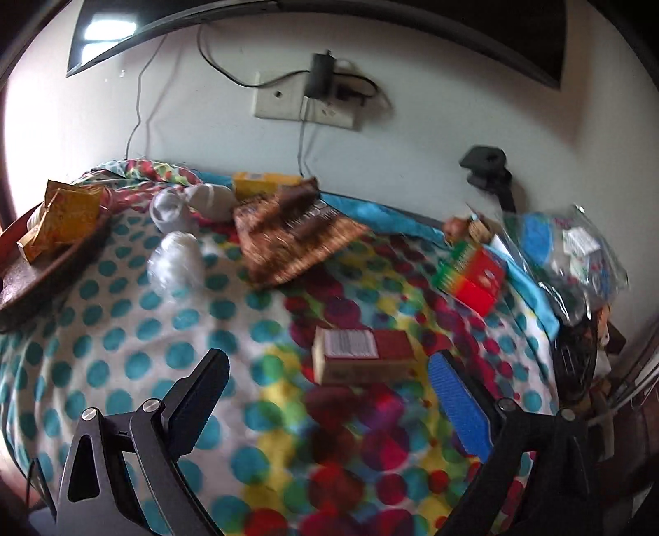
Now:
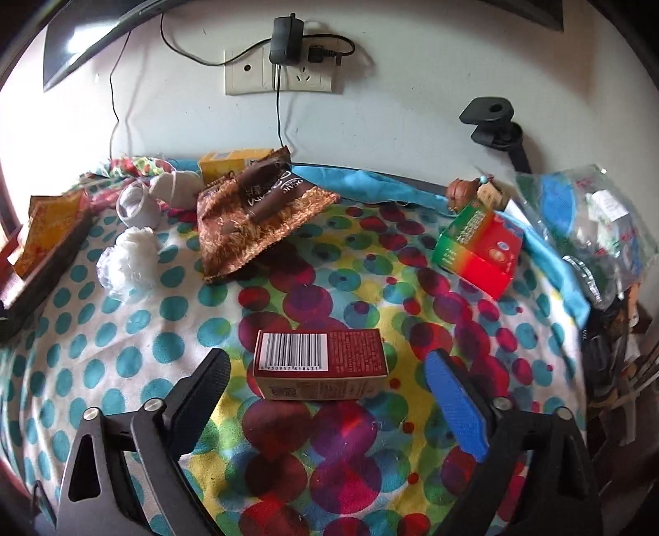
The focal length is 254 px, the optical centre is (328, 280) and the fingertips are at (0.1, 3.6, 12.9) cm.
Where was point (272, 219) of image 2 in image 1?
[312, 240]
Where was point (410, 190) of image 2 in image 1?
[413, 223]
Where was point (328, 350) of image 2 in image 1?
[376, 343]
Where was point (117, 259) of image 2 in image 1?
[167, 259]
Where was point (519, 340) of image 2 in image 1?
[501, 347]
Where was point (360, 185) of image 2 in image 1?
[371, 216]
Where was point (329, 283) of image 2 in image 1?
[357, 297]
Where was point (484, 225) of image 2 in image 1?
[474, 256]
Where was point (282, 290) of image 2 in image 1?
[319, 300]
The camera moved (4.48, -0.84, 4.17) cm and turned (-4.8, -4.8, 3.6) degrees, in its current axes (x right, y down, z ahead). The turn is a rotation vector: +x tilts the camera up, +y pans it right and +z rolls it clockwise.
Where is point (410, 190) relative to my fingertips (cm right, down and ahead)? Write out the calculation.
In image 1: (413, 223)
Lens distortion: small
Without the rotation = (413, 223) rotated by (4.8, 4.8, -3.6) degrees = (435, 192)
Shift in x = 435 − 410 = 25 px
Pixels from centre = 435 − 328 = 107 px
Depth = (focal length × move right − pixels from centre × move ahead) / shift = (254 × 4.48 − 107 × 4.17) / 25 = (1137.92 − 446.19) / 25 = 691.73 / 25 = 27.7 cm
Right of the camera ≈ 9.7 cm
Down from the camera ≈ -10.7 cm
From the fingertips = (right, down, depth) − fingertips = (9.7, -10.7, 27.7) − (0.1, 3.6, 12.9) = (9.6, -14.3, 14.8) cm
Is that point where the fingertips would close? no
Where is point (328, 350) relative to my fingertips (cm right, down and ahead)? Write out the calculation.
In image 1: (376, 343)
Lens distortion: small
Without the rotation = (376, 343) rotated by (4.8, 4.8, -3.6) degrees = (401, 318)
Shift in x = 401 − 328 = 73 px
Pixels from centre = 401 − 328 = 73 px
Depth = (focal length × move right − pixels from centre × move ahead) / shift = (254 × 4.48 − 73 × 4.17) / 73 = (1137.92 − 304.41) / 73 = 833.51 / 73 = 11.4 cm
Right of the camera = (x − centre x) × depth / focal length = (328 − 328) × 11.4 / 254 = 0.0 cm
Down from the camera = (y − centre y) × depth / focal length = (350 − 280) × 11.4 / 254 = 3.1 cm
From the fingertips = (right, down, depth) − fingertips = (0.0, 3.1, 11.4) − (0.1, 3.6, 12.9) = (-0.1, -0.5, -1.5) cm
Is that point where the fingertips would close? yes
